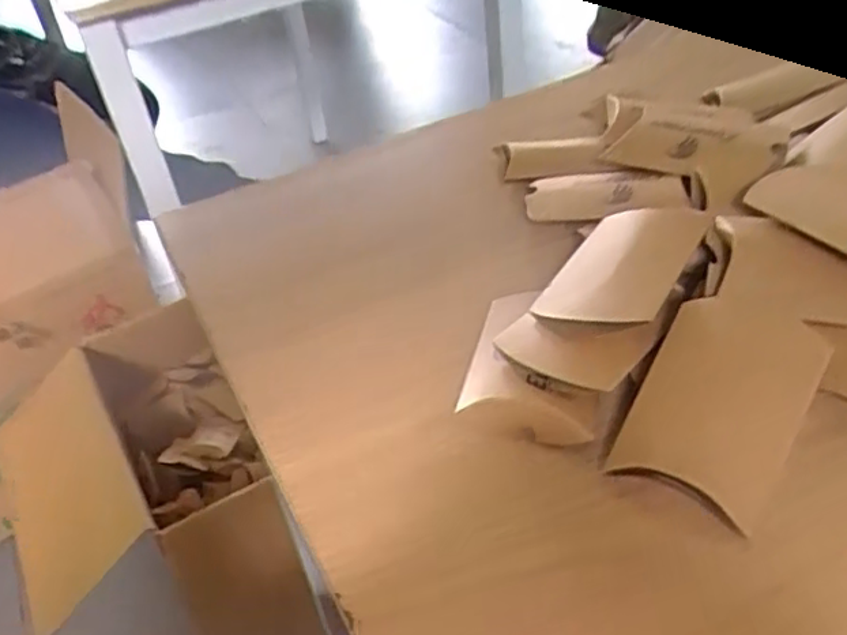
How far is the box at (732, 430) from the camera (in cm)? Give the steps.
Edges: (799, 319), (715, 505)
Actual size ≈ 7.9 cm
Size in pixels = √((799 − 715)² + (505 − 319)²) = 204 px
Focal length ≈ 790 px
Distance = focal length × actual size ÷ size in pixels = 790 × 7.9 ÷ 204 = 30.6 cm
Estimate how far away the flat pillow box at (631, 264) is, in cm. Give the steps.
Edges: (530, 311), (710, 218)
Actual size ≈ 9.2 cm
Size in pixels = √((710 − 530)² + (311 − 218)²) = 203 px
Distance = focal length × actual size ÷ size in pixels = 790 × 9.2 ÷ 203 = 35.8 cm
